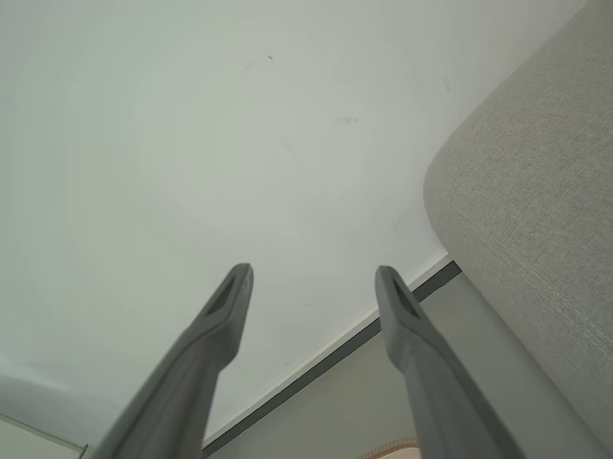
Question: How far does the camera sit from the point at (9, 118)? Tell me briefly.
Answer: Seen from the camera, the point at (9, 118) lies at a depth of 54.9 centimetres.

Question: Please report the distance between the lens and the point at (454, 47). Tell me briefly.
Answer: Looking through the camera, the point at (454, 47) is about 51.8 centimetres away.

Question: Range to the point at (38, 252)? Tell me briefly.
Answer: From the lens, the point at (38, 252) is about 66.6 centimetres away.

